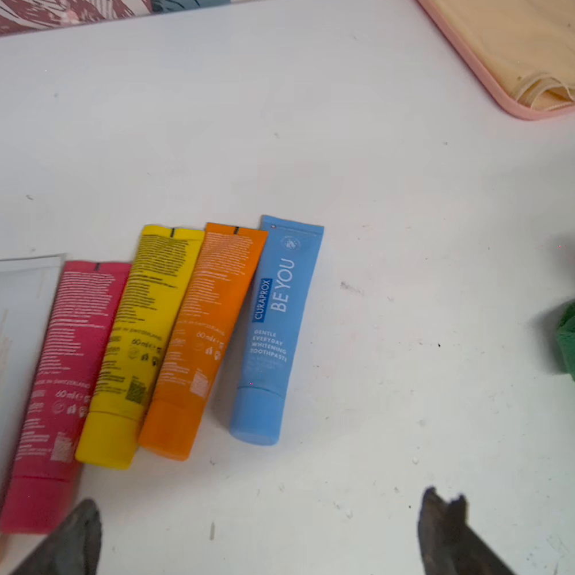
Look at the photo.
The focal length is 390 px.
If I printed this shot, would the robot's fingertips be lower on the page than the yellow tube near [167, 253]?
yes
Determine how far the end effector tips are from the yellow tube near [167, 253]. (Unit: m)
0.195 metres
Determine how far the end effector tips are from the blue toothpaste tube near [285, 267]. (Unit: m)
0.180 metres
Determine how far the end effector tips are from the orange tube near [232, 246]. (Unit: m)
0.191 metres
